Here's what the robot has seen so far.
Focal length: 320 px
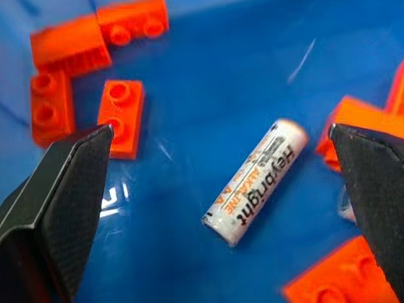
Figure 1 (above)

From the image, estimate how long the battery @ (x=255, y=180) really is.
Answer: Measured along its longest side, the battery @ (x=255, y=180) is about 5.2 cm.
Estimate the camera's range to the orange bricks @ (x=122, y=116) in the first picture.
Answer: Measured from the camera, the orange bricks @ (x=122, y=116) in the first picture is 13.4 cm away.
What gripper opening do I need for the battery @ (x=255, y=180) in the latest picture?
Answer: In reality, the battery @ (x=255, y=180) in the latest picture is 1.5 cm wide.
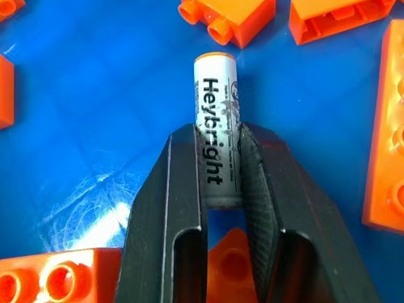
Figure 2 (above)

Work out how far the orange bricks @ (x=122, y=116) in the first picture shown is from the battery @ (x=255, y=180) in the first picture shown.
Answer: The orange bricks @ (x=122, y=116) in the first picture shown and the battery @ (x=255, y=180) in the first picture shown are 5.9 cm apart.
